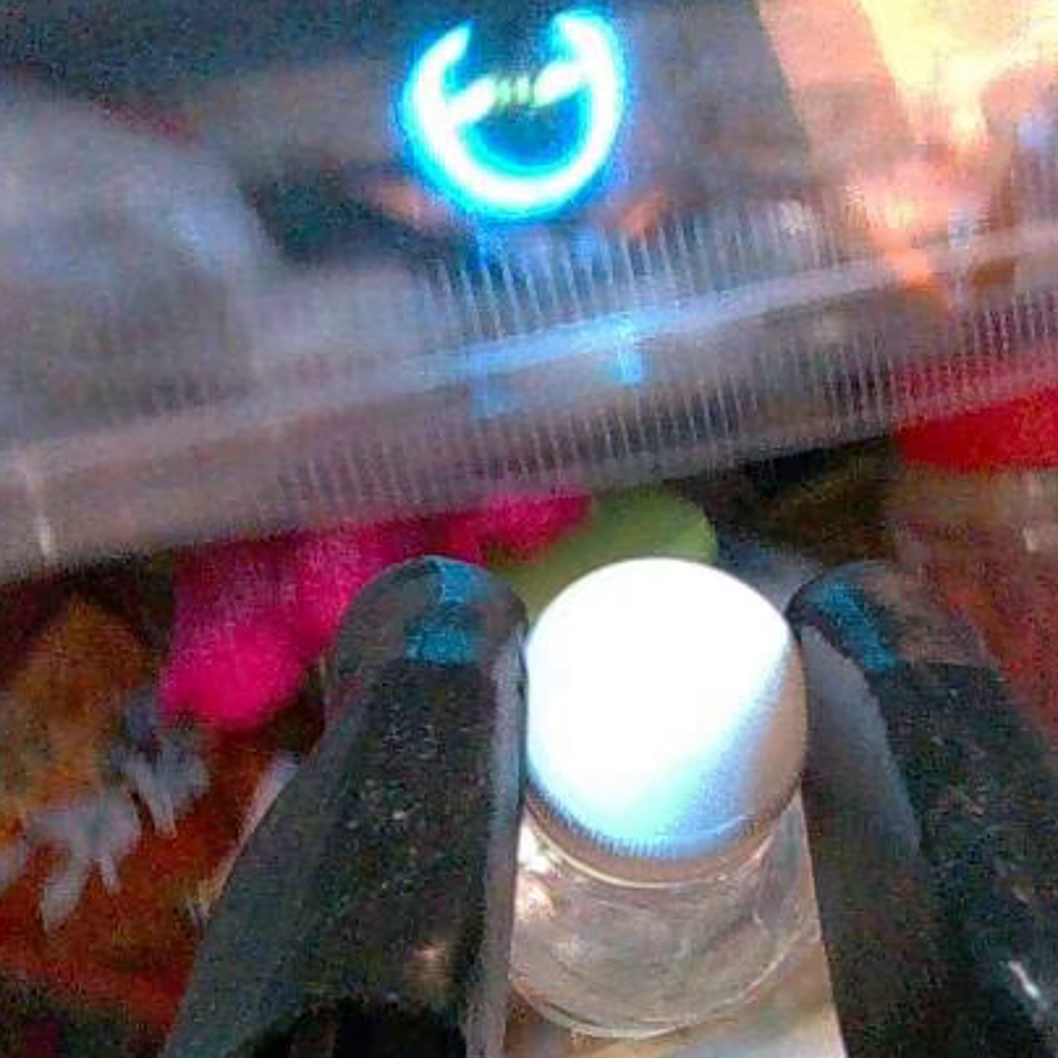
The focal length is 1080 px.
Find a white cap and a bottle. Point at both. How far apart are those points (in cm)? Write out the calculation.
White cap: pixel (666, 679), depth ≈ 9.1 cm
Bottle: pixel (671, 813), depth ≈ 8.7 cm
Offset across the image ≈ 1.0 cm
Depth offset = 9.1 - 8.7 = 0.4 cm
Total distance = sqrt(offset across the image^2 + depth offset^2) = sqrt(1.0^2 + 0.4^2) = 1.1 cm
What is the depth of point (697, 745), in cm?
8.9
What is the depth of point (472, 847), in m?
0.06
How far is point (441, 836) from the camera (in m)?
0.06
